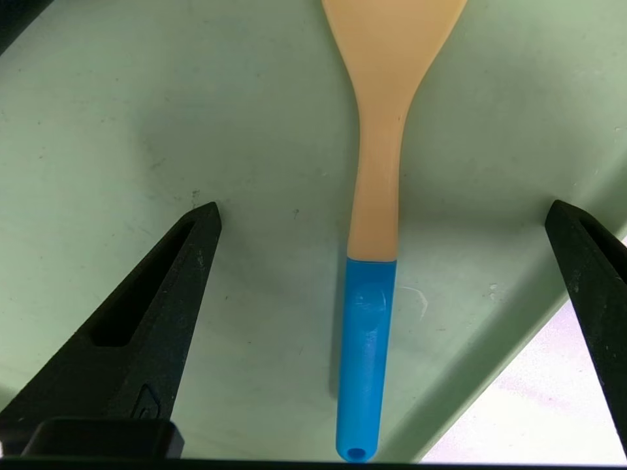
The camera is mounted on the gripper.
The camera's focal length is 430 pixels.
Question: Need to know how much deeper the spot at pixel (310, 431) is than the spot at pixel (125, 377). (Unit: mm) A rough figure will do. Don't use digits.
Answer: ninety-three millimetres

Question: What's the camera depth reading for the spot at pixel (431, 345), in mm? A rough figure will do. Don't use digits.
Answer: one hundred thirty-seven millimetres

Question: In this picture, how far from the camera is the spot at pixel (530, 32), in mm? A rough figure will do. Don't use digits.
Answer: ninety-four millimetres

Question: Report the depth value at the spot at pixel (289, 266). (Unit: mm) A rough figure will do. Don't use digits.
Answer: one hundred twenty-eight millimetres

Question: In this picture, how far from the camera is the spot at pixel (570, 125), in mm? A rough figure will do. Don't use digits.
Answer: one hundred two millimetres

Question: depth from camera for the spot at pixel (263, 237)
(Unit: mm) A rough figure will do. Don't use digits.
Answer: one hundred twenty-five millimetres

